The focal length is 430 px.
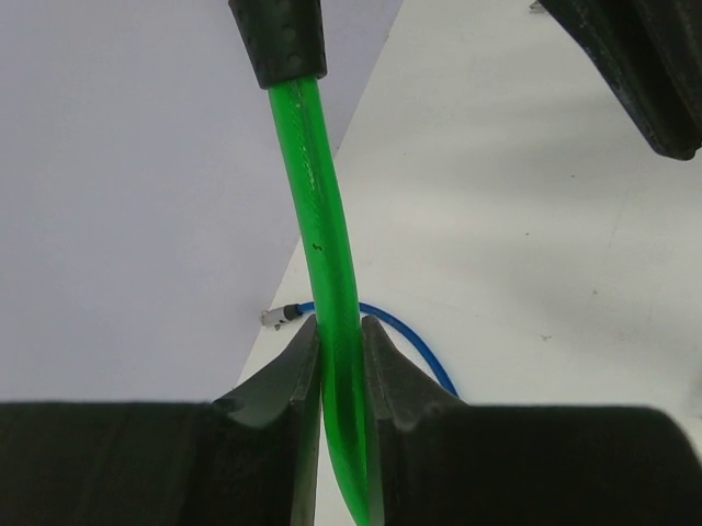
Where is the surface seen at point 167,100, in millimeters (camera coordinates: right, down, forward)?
(-238, -214, 536)

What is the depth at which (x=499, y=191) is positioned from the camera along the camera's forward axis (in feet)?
1.611

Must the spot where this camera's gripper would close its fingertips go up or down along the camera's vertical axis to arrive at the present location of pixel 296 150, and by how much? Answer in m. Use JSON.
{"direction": "up", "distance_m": 0.045}

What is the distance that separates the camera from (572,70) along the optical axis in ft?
1.590

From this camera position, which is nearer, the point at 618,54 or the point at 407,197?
the point at 618,54

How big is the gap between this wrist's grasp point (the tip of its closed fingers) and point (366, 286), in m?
0.427

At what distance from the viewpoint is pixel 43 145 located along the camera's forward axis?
462mm

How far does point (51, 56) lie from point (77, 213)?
6.63 inches

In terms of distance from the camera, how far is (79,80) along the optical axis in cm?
47.2

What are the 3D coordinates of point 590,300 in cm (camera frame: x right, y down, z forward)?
(21.6, 2.9, 38.6)

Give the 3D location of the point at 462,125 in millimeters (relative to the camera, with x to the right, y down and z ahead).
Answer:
(144, -191, 565)

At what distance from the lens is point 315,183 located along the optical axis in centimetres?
9.7

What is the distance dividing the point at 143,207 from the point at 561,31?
1.854 feet

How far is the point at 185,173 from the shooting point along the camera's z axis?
1.870 ft

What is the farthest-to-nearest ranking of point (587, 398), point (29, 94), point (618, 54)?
point (29, 94) > point (587, 398) > point (618, 54)

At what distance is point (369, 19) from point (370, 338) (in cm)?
75.4

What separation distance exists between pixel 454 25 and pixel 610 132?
1.108ft

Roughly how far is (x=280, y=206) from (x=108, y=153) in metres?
0.251

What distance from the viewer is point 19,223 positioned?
1.511ft

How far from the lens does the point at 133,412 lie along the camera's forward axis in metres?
0.034

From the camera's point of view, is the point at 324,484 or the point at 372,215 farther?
the point at 372,215

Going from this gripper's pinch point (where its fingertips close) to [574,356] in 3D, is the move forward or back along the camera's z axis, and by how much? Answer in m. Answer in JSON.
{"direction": "forward", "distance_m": 0.229}

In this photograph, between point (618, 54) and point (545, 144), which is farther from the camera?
point (545, 144)

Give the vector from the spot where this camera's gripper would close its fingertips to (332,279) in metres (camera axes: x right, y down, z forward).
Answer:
(-0.002, -0.016, -0.044)

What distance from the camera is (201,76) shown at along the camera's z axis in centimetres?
55.8

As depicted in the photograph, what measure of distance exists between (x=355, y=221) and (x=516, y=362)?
0.317m

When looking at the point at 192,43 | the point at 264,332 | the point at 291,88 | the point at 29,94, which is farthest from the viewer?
the point at 264,332
